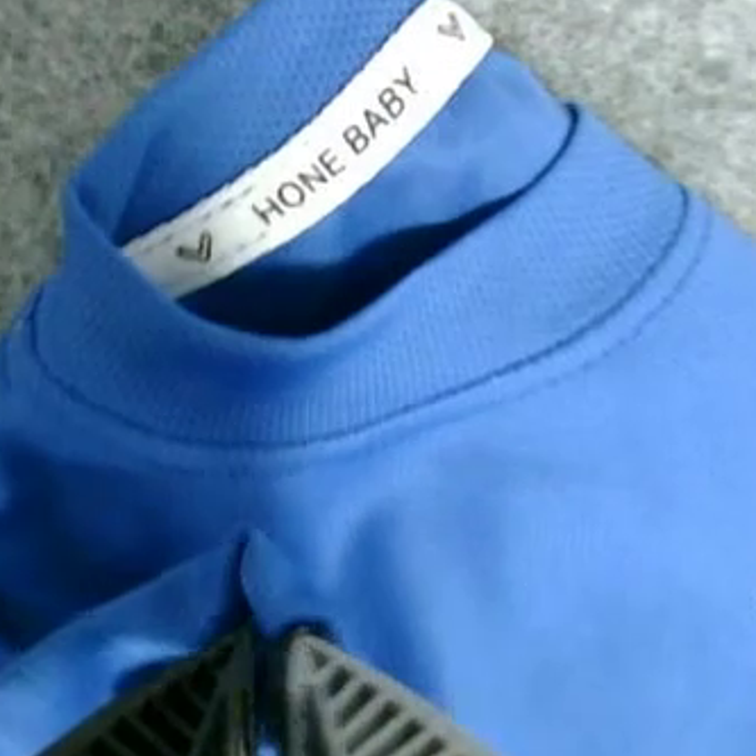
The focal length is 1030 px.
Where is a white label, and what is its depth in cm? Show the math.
Location: (307, 153)
Endpoints: (159, 287), (475, 24)
Apparent size = √((475 − 159)² + (287 − 24)²) = 411 px
True size ≈ 5.5 cm
Depth = focal length × true size ÷ apparent size = 1030 × 5.5 ÷ 411 = 13.8 cm
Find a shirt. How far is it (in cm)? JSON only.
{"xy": [489, 484], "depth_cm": 15.2}
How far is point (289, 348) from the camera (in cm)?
14.0
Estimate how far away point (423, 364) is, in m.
0.15
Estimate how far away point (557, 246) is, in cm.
14.9
